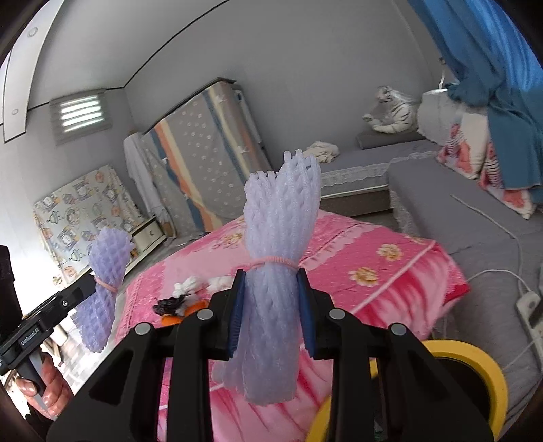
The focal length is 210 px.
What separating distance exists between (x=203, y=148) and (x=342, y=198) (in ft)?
5.249

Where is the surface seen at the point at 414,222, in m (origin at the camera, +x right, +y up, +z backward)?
(0.584, -0.003, -0.708)

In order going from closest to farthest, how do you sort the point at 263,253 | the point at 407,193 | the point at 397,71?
the point at 263,253
the point at 407,193
the point at 397,71

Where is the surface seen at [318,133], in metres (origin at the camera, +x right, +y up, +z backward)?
(0.527, 0.989, -2.178)

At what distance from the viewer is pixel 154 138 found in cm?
229.2

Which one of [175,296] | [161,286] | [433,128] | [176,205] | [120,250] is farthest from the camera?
[176,205]

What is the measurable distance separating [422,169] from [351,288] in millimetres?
1057

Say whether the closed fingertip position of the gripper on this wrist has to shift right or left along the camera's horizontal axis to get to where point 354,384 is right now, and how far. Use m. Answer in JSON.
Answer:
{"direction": "right", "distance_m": 0.022}

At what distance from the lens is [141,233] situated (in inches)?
104.45

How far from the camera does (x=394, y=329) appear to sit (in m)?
0.063

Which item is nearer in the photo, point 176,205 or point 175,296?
point 175,296

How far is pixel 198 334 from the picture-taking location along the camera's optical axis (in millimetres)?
64

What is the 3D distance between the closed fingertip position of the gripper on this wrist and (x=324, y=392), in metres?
0.207

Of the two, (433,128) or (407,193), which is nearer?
(407,193)

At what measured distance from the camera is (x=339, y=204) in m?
1.491

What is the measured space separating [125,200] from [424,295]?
3.422 metres

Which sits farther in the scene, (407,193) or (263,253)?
(407,193)

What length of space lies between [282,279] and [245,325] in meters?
0.031

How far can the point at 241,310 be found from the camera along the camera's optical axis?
0.098 metres

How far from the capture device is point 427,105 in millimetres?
1316

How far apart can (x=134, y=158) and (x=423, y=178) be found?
3.440 m

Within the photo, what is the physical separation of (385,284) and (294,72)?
239.7cm

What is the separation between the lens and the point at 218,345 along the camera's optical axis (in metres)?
0.062

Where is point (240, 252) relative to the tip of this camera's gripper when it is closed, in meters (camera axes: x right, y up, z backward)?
(-0.091, -0.052, -0.460)

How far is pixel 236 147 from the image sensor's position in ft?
6.685

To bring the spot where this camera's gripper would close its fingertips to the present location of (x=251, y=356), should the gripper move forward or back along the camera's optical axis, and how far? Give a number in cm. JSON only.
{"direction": "back", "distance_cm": 4.3}

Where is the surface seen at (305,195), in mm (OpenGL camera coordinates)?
(20, 15, -118)
